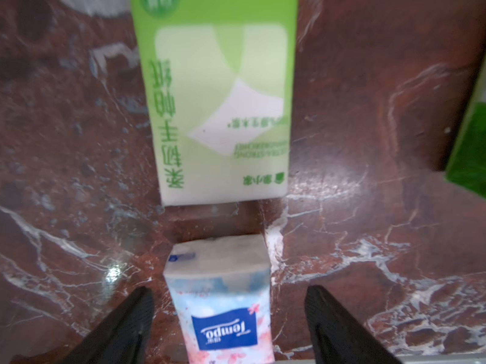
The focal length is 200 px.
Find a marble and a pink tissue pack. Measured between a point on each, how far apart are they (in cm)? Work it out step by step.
Marble: pixel (32, 158), depth ≈ 10.1 cm
Pink tissue pack: pixel (219, 302), depth ≈ 10.4 cm
Gap across the image ≈ 11.5 cm
Depth gap = 10.4 − 10.1 = 0.3 cm
Distance = √(gap across the image² + depth gap²) = √(11.5² + 0.3²) = 11.5 cm
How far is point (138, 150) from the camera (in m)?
0.10
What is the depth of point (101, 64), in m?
0.09
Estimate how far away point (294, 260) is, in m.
0.13
